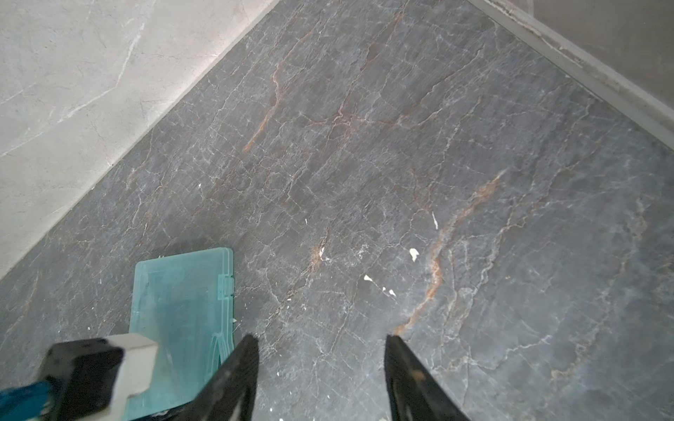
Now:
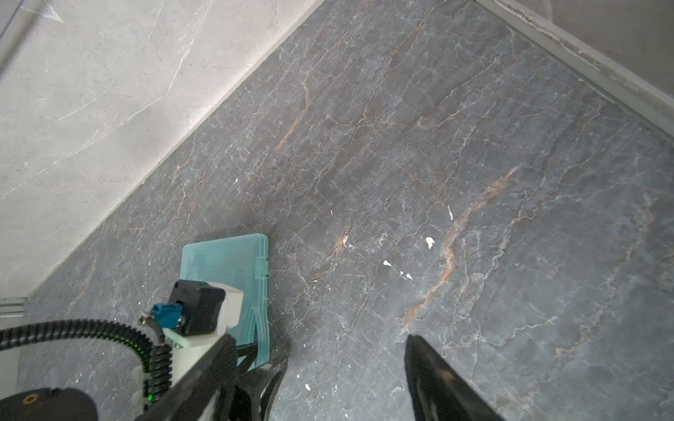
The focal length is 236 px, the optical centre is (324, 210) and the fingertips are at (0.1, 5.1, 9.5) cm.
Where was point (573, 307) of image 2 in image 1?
[567, 324]
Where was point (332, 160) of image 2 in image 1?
[305, 162]
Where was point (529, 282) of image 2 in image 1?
[520, 298]
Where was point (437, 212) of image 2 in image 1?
[421, 221]
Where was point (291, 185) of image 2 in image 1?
[260, 190]
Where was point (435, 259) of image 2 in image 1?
[420, 273]
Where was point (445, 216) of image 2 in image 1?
[430, 224]
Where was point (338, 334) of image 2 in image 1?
[315, 360]
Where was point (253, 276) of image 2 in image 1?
[216, 297]
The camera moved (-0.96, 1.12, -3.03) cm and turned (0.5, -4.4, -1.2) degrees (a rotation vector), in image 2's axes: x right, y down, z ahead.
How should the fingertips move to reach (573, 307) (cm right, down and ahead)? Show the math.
Same point in image 1: (567, 324)
Lens distortion: small
With the camera's turn undone = (567, 324) rotated by (-0.5, 4.4, 1.2) degrees = (606, 343)
Parallax in y = 343 - 307 = 36 px
Pixels from centre = 343 - 210 = 133 px
Depth = (focal length * move down - pixels from centre * move ahead) / parallax = (236 * 1.12 - 133 * (-3.03)) / 36 = (264.32 - (-402.99)) / 36 = 667.31 / 36 = 18.5 cm
Right of the camera: about 19.6 cm
Down from the camera: about 7.0 cm
Offset = (right, down, depth) - fingertips = (19.6, 7.0, 18.5) - (0.1, 5.1, 9.5) = (19.5, 1.9, 9.0) cm
Between the fingers? no
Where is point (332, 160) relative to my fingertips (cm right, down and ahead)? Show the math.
Same point in image 1: (305, 162)
Lens distortion: small
With the camera's turn undone = (305, 162) rotated by (-0.5, 4.4, 1.2) degrees = (324, 164)
Parallax in x = 324 - 332 = -8 px, too small to triangulate
Depth: about 31.3 cm
Right of the camera: about 1.0 cm
Down from the camera: about -6.2 cm
Offset = (right, down, depth) - fingertips = (1.0, -6.2, 31.3) - (0.1, 5.1, 9.5) = (0.9, -11.3, 21.8) cm
Between the fingers? no
